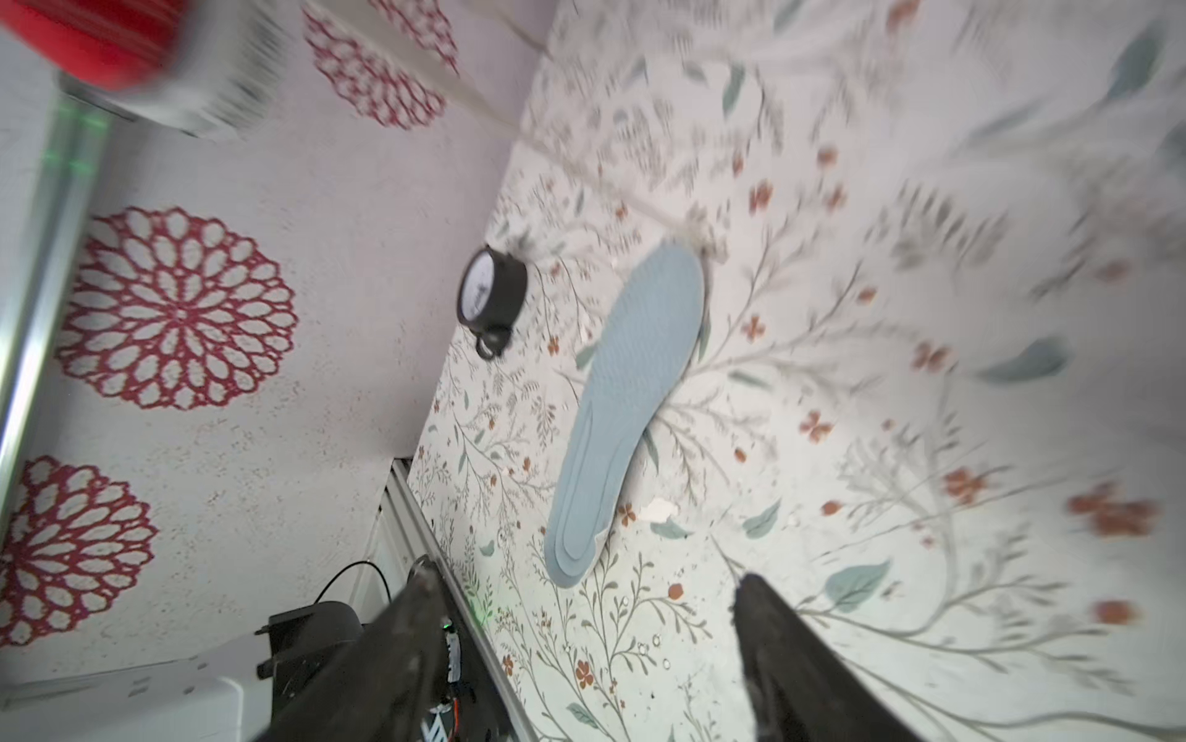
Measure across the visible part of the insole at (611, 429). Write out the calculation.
True size ~ 24.3 cm
Edge pixels: (552, 579), (684, 247)
Size in the image = sqrt((684 - 552)**2 + (579 - 247)**2) = 357 px
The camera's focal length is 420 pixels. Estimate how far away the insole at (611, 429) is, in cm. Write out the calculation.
Depth = focal length * true size / size in the image = 420 * 24.3 / 357 = 28.6 cm
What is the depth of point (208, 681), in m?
0.282
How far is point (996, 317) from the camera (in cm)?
16.7
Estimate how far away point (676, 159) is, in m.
0.324
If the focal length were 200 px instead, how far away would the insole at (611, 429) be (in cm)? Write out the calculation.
Depth = focal length * true size / size in the image = 200 * 24.3 / 357 = 13.6 cm
